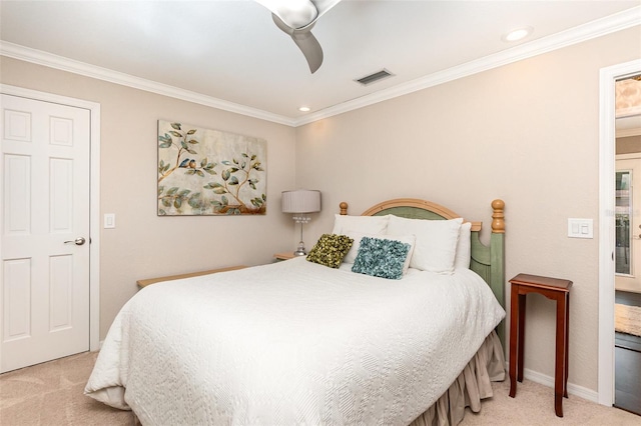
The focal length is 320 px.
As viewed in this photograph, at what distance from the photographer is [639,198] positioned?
8.49 ft

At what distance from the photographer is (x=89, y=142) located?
9.13 ft

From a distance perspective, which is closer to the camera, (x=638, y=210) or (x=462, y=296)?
(x=462, y=296)

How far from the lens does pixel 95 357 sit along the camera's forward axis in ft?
9.02

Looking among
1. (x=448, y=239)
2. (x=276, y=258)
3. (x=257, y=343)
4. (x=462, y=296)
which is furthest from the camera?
(x=276, y=258)

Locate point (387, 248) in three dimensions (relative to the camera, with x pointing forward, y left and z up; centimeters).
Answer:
(242, -50, -27)

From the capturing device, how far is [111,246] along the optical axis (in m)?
2.91

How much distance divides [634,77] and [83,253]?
4312 millimetres

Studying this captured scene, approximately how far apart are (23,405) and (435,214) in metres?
3.30

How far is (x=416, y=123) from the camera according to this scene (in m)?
3.08

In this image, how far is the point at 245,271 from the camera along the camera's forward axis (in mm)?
2490

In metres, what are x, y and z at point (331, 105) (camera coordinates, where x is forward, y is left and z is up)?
(3.77, -0.12, 1.27)

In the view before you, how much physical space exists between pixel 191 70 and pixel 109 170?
3.84 feet

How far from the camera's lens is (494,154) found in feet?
8.45

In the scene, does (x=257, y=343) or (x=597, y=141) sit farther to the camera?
(x=597, y=141)

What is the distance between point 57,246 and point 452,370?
3.11 m

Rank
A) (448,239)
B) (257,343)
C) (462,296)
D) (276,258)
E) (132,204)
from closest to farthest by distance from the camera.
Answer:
1. (257,343)
2. (462,296)
3. (448,239)
4. (132,204)
5. (276,258)

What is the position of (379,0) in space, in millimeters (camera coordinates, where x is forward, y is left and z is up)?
(1868, -343, 1245)

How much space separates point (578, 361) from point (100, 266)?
12.5 ft

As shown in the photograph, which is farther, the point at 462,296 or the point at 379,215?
the point at 379,215

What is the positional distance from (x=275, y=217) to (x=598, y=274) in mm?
3233

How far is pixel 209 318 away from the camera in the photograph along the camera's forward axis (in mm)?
1506

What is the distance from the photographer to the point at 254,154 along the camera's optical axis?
394 centimetres
